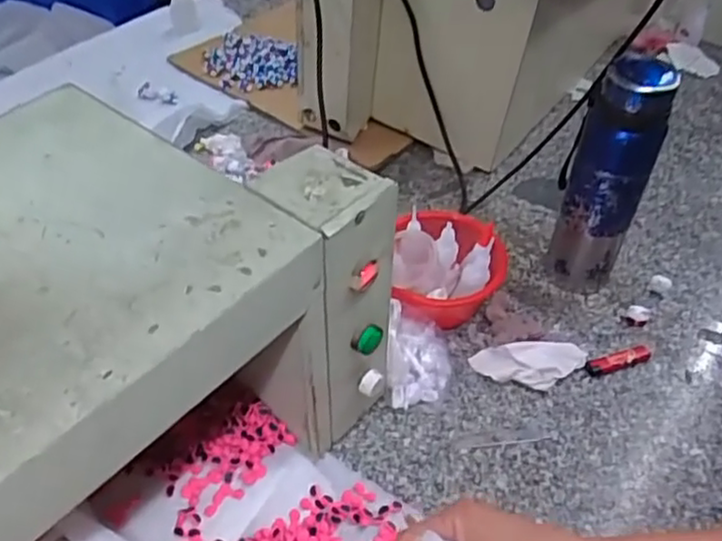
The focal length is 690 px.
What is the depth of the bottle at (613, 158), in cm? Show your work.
Edge pixels: (652, 56), (564, 288)
Actual span ≈ 27.1 cm
Apparent span = √((652 − 564)² + (288 − 56)²) = 248 px
Distance = focal length × actual span ÷ apparent span = 690 × 27.1 ÷ 248 = 75.4 cm
